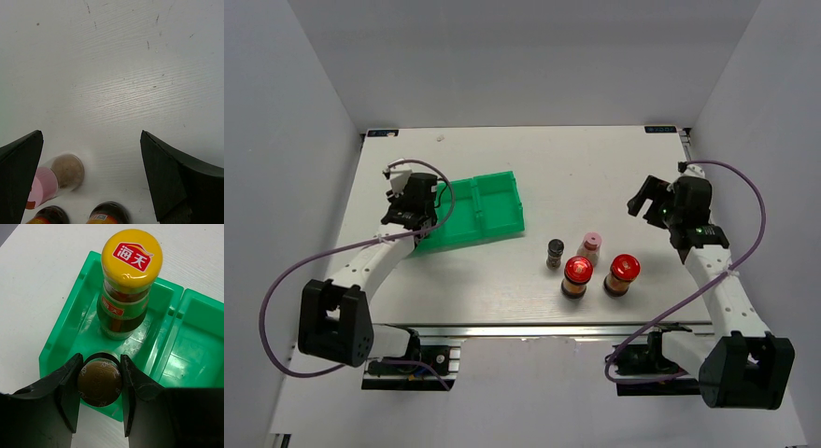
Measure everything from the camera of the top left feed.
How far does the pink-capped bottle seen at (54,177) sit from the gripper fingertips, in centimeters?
Something like 13.6 cm.
